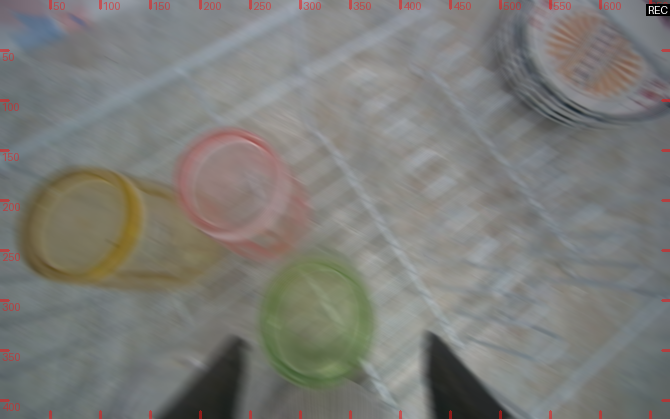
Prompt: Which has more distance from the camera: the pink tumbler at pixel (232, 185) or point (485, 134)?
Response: Looks like point (485, 134).

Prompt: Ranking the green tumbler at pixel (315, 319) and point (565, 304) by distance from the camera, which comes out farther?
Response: Point (565, 304) is the more distant one.

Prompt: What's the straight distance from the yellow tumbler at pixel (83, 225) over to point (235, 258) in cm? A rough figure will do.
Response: 12 cm or so.

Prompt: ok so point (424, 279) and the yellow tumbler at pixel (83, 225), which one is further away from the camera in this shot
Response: Probably point (424, 279).

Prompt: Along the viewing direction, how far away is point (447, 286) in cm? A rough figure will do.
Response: Roughly 24 cm from the viewpoint.

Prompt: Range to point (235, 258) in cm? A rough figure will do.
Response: 24 cm, roughly.

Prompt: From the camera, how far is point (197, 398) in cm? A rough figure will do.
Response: Roughly 7 cm from the viewpoint.

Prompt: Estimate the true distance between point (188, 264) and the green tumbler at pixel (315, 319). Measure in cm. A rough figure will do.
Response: 12 cm

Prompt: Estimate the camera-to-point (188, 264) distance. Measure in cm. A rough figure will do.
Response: Around 18 cm.

